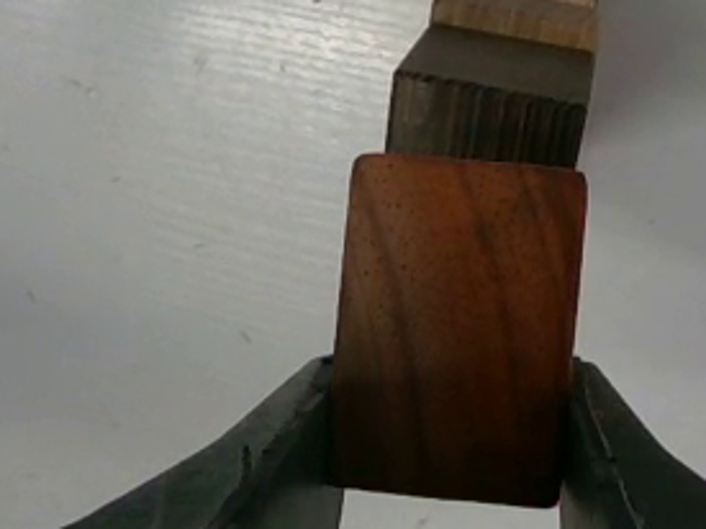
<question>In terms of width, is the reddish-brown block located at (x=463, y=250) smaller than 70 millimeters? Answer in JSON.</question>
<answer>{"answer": true}</answer>
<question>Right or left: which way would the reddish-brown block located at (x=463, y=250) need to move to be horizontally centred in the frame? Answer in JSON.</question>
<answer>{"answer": "left"}</answer>
